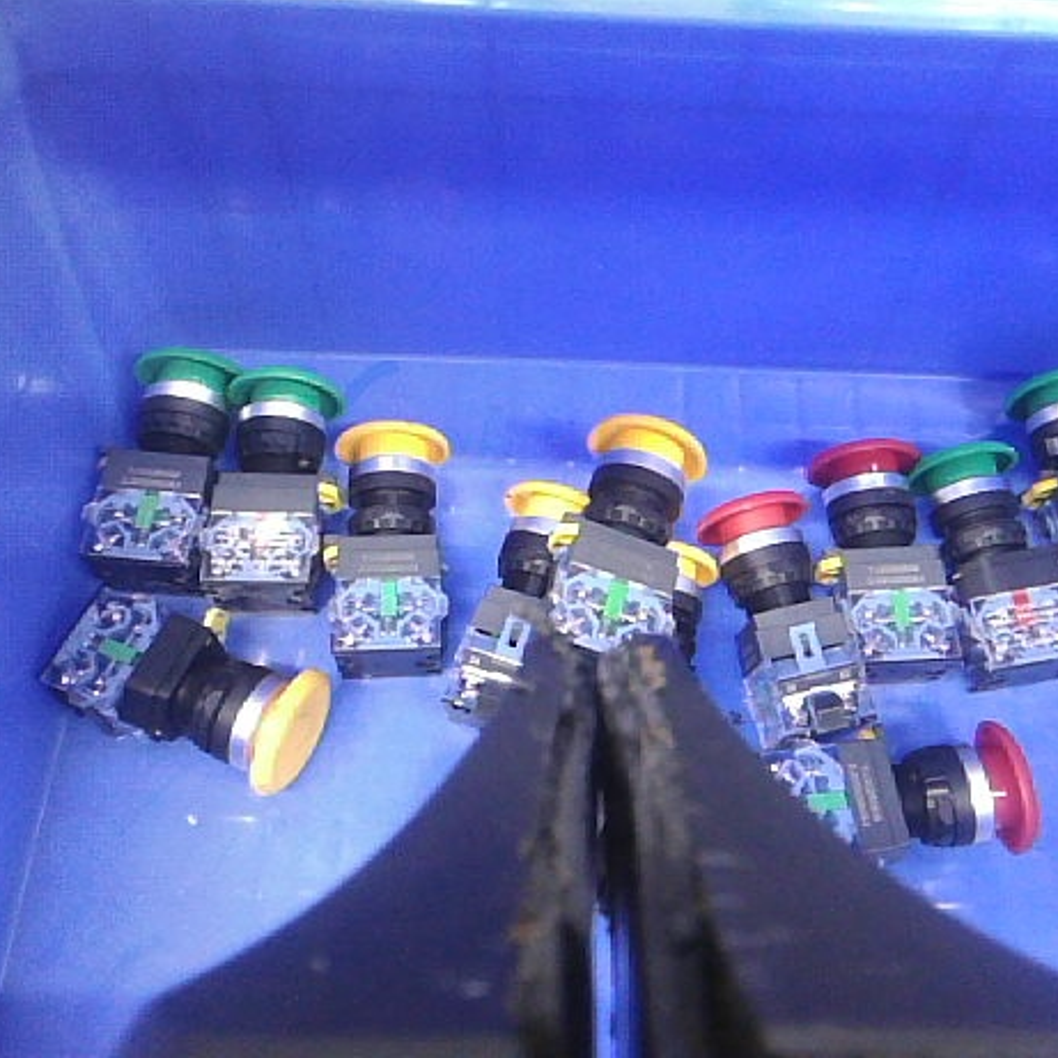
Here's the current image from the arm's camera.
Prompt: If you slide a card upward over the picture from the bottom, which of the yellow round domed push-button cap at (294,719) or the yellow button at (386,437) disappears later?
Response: the yellow button

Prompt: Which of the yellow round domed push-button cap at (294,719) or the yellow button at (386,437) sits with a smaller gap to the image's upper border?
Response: the yellow button

